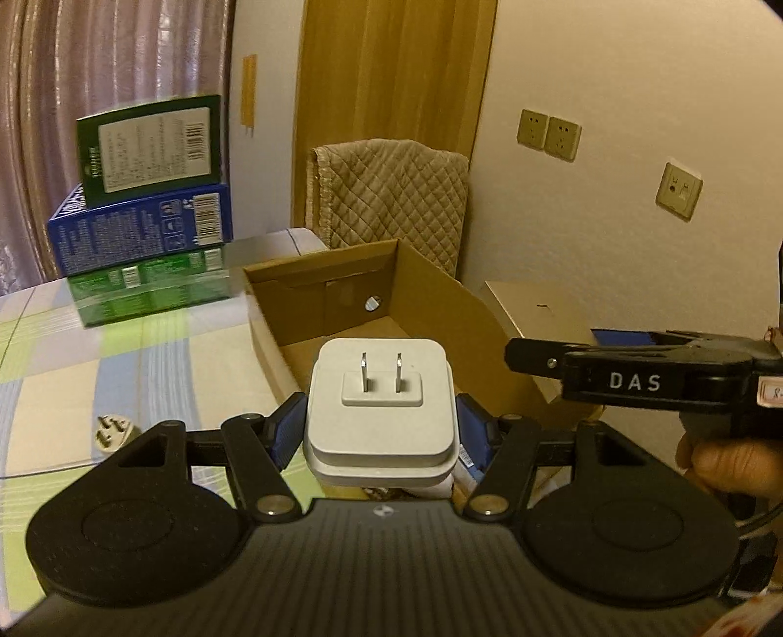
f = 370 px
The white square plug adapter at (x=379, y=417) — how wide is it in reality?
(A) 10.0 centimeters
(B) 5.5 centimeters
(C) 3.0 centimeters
(B)
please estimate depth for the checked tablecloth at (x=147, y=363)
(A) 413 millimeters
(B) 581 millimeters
(A)
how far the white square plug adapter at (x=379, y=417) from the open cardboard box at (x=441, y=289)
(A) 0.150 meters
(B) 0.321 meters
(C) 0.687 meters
(B)
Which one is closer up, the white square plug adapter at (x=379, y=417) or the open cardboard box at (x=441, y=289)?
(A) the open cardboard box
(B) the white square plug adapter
(B)
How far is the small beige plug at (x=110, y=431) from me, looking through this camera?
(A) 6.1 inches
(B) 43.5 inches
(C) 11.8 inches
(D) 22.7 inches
(C)
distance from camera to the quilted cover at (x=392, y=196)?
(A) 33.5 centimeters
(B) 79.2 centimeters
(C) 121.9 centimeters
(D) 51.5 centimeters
(B)
